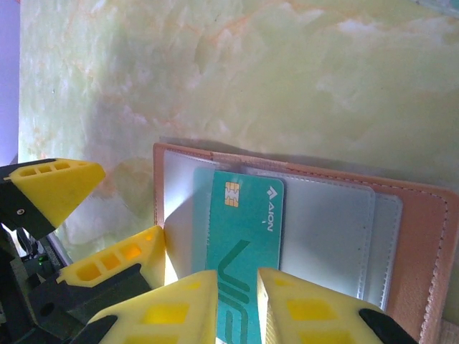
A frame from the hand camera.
Input: Would a 2 cm advance along the gripper axis leave the fingertips short of the level of the credit card at pixel (247, 216)? (Y/N)
Output: Y
Input: left or right: which way does the credit card at pixel (247, 216) go to reach the card holder at pixel (329, 229)?
Output: Right
Input: gripper goes 1 cm forward, fingertips past the card holder at pixel (329, 229)? (Y/N)
Output: N
